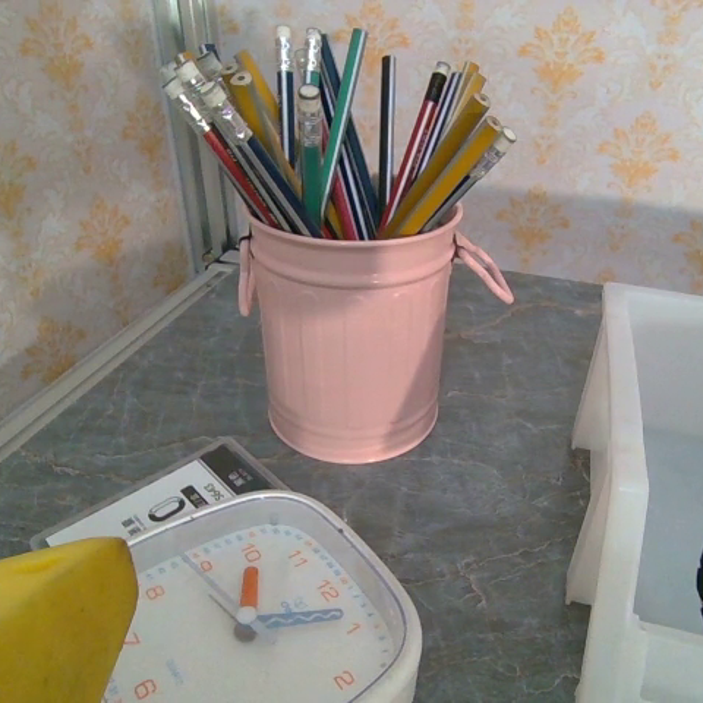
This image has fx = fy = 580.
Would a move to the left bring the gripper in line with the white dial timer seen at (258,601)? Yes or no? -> Yes.
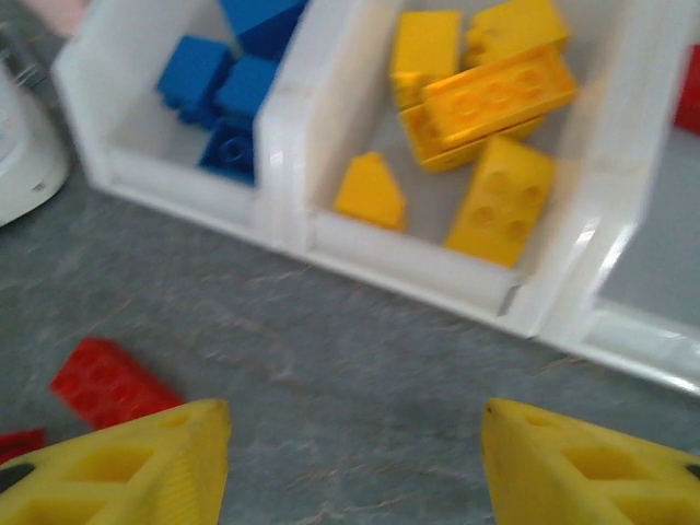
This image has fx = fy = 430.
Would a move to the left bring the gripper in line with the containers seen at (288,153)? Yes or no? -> Yes.
